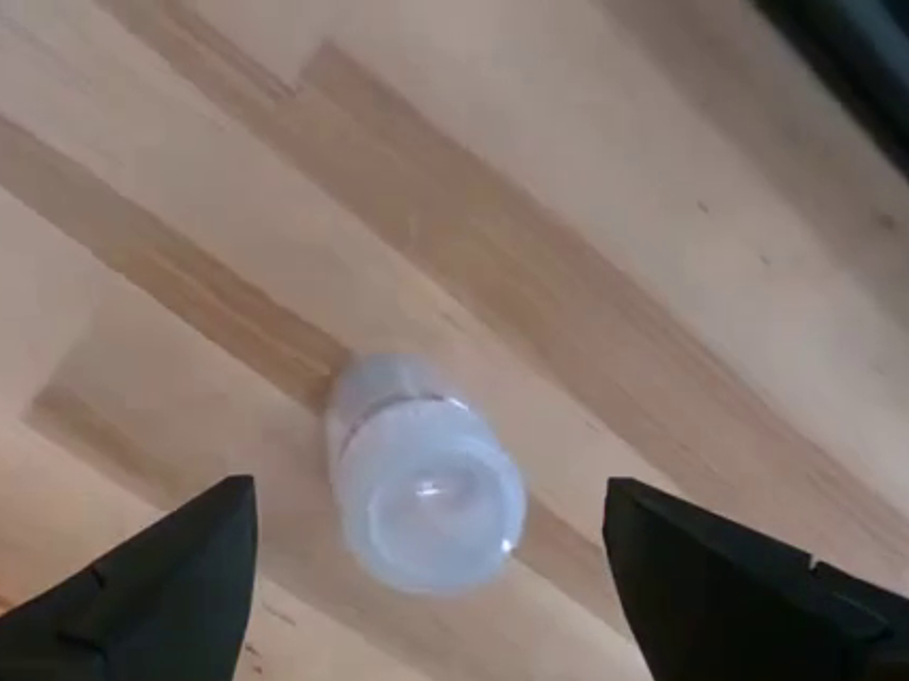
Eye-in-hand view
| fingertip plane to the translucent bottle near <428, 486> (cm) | 1.0 |
